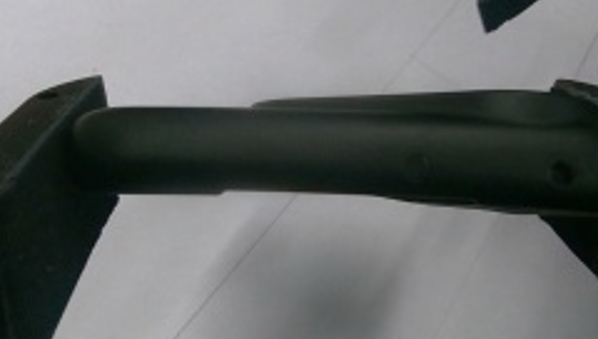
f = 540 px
| camera range to point [377, 302] (metres) | 0.256 |
| camera range to point [499, 128] (metres) | 0.083 |
| camera range to point [539, 100] (metres) | 0.089 |
| camera range to point [594, 163] (metres) | 0.081 |
| camera range to point [442, 275] (metres) | 0.269 |
| camera range to point [123, 163] (metres) | 0.085 |
| point [145, 155] z distance from camera (metres) | 0.085 |
| point [442, 275] to point [594, 163] straight line (metres) | 0.198 |
